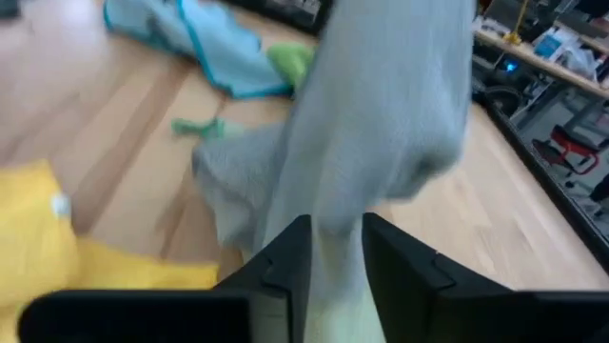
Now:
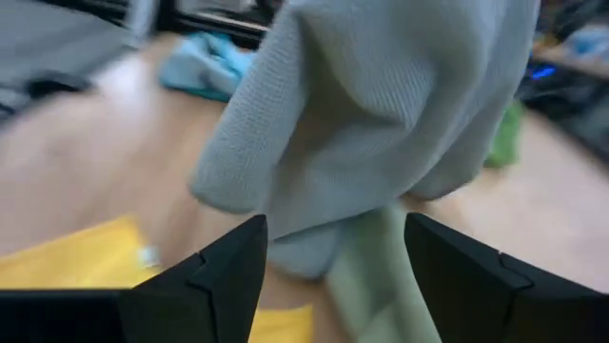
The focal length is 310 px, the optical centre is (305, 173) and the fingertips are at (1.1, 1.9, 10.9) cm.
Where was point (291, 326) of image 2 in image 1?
[195, 281]
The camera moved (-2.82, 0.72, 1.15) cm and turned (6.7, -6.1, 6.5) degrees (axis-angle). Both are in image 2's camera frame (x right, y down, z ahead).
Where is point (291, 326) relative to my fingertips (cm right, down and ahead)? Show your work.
In image 1: (195, 281)
Lens distortion: small
Corrected for the turn = (195, 281) rotated by (-6.7, 6.1, -6.5) degrees = (241, 330)
Shift in x = 241 - 291 = -50 px
Pixels from centre = 241 - 305 = -64 px
Depth = (focal length × move right - pixels from centre × move ahead) / shift = (310 × (-2.82) - (-64) × 1.15) / (-50) = (-874.2 - (-73.6)) / (-50) = -800.6 / (-50) = 16.0 cm
Right of the camera = (x - centre x) × depth / focal length = (291 - 305) × 16.0 / 310 = -0.7 cm
Down from the camera = (y - centre y) × depth / focal length = (326 - 173) × 16.0 / 310 = 7.9 cm
Offset = (right, down, depth) - fingertips = (-0.7, 7.9, 16.0) - (1.1, 1.9, 10.9) = (-1.8, 6.0, 5.1) cm
Would closing now pinch that exact spot? no
